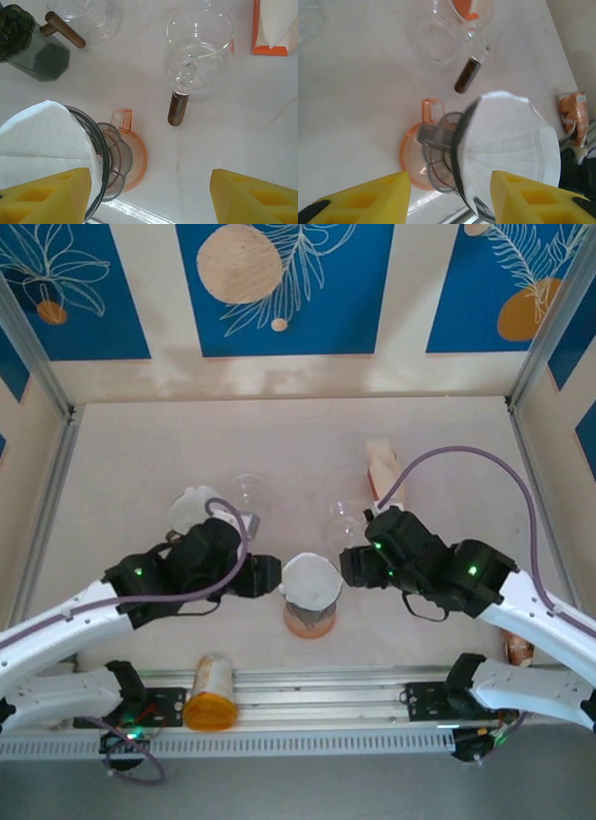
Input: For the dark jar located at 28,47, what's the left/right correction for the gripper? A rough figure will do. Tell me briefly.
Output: About 19 centimeters left, I think.
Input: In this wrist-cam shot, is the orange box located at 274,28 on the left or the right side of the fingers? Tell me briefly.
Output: right
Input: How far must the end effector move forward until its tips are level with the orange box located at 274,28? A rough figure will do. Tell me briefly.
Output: Roughly 21 centimeters ahead of the tips.
